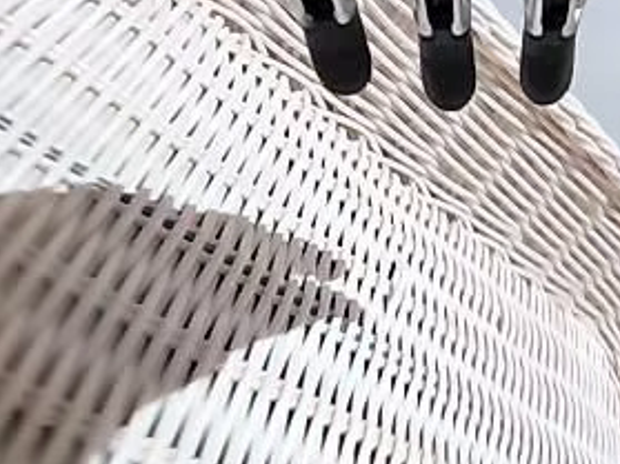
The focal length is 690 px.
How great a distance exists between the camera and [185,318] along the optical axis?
0.179 m

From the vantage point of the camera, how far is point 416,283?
0.817 ft

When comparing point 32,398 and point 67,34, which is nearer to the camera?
point 32,398

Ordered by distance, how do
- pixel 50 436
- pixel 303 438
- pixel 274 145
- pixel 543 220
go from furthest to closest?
pixel 543 220 → pixel 274 145 → pixel 303 438 → pixel 50 436

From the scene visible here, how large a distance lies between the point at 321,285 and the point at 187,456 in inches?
2.87

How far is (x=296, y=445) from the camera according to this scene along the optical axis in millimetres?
178

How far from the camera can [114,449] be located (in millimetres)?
150

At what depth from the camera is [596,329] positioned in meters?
0.322

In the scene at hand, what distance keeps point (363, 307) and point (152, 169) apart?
74mm

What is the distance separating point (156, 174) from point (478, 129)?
13.6 centimetres

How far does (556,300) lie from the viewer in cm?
31.3

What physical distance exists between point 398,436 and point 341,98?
131 mm

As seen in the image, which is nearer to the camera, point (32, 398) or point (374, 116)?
point (32, 398)

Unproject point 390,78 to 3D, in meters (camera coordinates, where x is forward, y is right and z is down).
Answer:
(0.268, 0.031, -0.058)

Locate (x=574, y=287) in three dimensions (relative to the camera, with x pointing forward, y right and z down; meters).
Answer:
(0.313, 0.125, 0.026)

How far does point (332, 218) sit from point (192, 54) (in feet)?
0.215

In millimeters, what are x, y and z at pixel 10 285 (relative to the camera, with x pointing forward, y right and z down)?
(158, -59, 11)

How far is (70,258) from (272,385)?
55mm

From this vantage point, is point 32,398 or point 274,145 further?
point 274,145

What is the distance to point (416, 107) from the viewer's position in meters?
0.273

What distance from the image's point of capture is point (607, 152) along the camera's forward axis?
28.5 centimetres

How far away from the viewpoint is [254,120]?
0.778ft

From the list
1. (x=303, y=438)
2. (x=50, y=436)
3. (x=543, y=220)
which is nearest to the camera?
(x=50, y=436)
